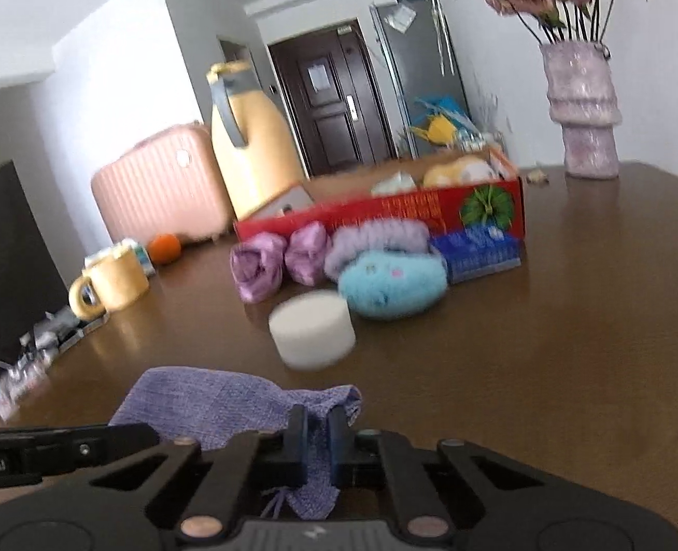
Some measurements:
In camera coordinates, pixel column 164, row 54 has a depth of 243.9 centimetres.
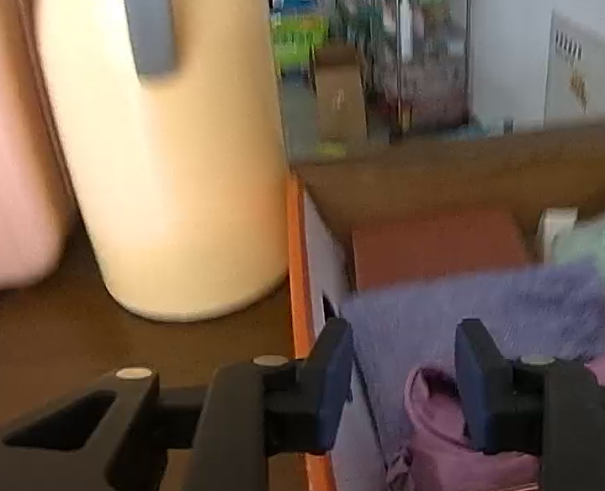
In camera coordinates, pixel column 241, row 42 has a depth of 31.8 centimetres.
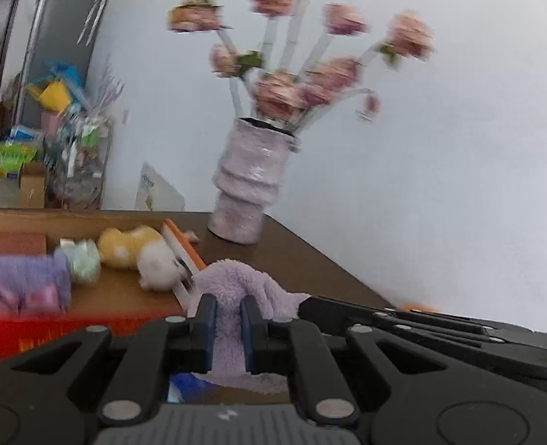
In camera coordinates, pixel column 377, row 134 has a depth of 74.2 centimetres.
